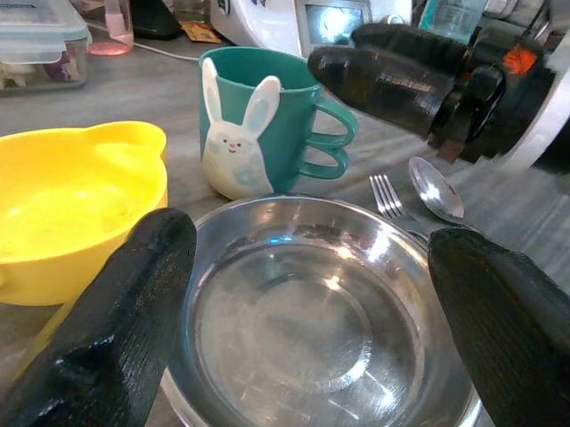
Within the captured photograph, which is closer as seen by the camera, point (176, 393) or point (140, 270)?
point (140, 270)

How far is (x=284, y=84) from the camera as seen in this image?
25.8 cm

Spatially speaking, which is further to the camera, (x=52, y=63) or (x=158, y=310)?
(x=52, y=63)

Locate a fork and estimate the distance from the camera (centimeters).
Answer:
(386, 195), 29.5 centimeters

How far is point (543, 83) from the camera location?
0.152 metres

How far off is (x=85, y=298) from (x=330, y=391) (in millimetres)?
135

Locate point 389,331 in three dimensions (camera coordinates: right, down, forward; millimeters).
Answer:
(54, 64, 192)

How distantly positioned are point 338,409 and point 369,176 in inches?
8.01

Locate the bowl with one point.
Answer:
[311,329]

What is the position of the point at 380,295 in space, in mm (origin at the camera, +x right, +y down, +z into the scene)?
(53, 48, 207)

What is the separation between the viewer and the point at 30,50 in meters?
0.315

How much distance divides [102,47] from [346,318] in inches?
17.94

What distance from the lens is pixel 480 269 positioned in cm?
7.6

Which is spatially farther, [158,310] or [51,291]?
[51,291]

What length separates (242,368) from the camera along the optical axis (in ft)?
0.538

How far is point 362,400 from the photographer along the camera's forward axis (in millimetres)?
163

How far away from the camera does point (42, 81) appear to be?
34.6 cm

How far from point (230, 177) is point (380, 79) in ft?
0.375

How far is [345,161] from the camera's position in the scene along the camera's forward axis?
0.790ft
